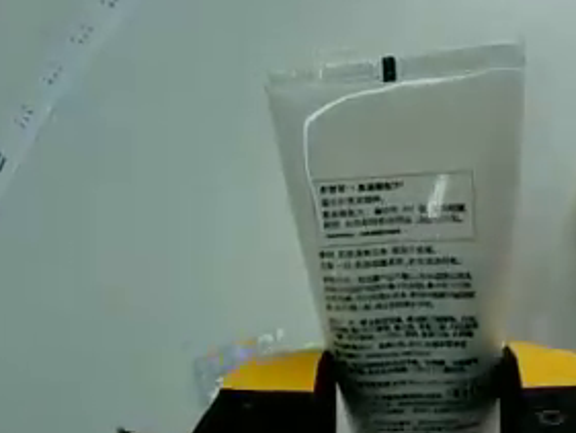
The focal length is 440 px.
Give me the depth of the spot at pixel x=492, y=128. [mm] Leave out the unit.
81
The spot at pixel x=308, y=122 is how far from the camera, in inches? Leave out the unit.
3.7
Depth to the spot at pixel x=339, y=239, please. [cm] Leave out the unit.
9.8
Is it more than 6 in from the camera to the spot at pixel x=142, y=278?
Yes.
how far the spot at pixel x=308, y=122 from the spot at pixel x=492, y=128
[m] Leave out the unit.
0.040
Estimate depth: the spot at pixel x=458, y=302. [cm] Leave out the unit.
9.1
